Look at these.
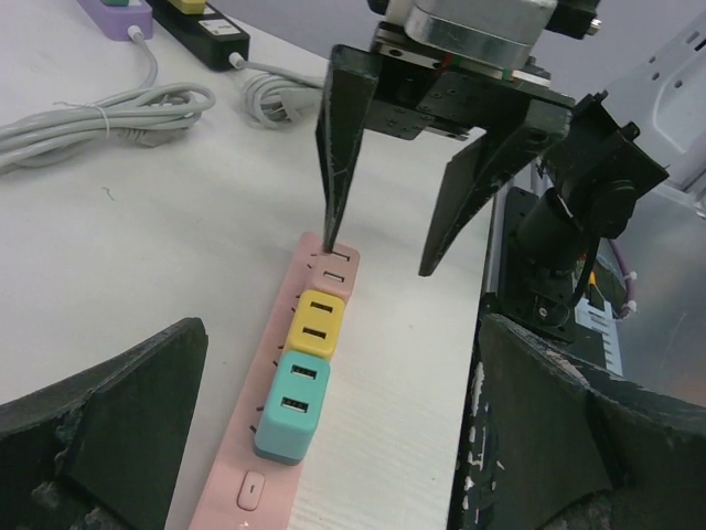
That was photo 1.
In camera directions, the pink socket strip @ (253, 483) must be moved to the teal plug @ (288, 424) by 0.8 inches to the right, 1.4 inches up and 0.8 inches back.
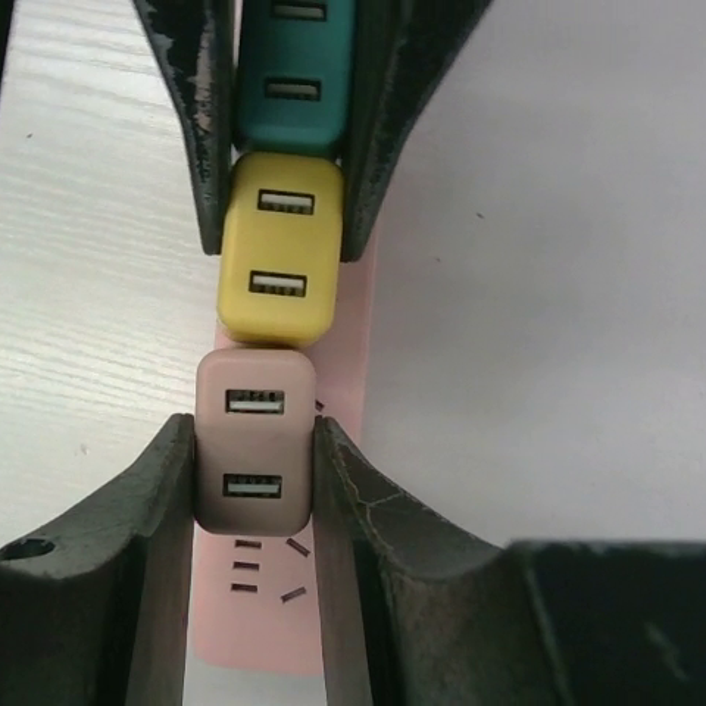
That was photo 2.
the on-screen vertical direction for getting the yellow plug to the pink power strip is down
